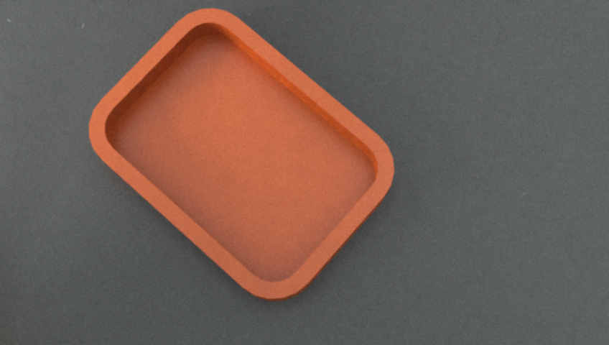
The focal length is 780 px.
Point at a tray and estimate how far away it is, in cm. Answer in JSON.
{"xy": [242, 153], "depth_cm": 35.6}
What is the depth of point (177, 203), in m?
0.351
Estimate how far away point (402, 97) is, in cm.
36.4
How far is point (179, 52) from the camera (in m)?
0.363
